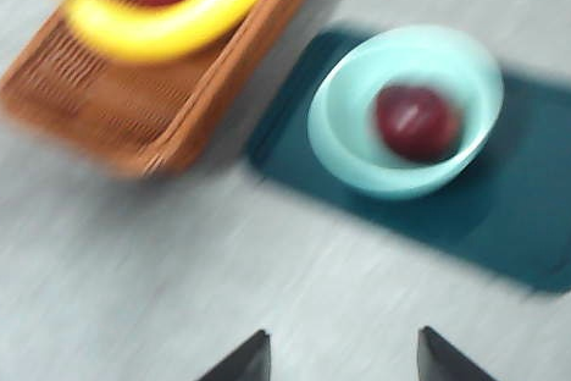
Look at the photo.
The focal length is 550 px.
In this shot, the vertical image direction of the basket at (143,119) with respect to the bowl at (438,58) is down.
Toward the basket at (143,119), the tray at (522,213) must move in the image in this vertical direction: up.
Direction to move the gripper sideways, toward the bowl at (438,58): right.
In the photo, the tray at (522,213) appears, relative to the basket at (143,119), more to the right.
